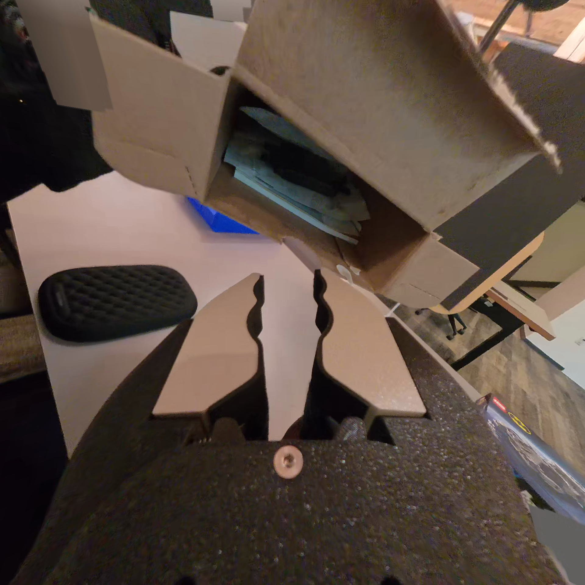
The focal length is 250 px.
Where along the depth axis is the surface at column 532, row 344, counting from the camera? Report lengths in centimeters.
365.1 cm

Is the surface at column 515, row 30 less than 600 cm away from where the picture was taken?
Yes

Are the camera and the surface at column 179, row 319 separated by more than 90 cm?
No

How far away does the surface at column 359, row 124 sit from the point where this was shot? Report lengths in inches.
3.9 in

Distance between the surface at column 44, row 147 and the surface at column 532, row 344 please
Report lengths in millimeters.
5189 mm

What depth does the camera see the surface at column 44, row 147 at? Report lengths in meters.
0.217 m

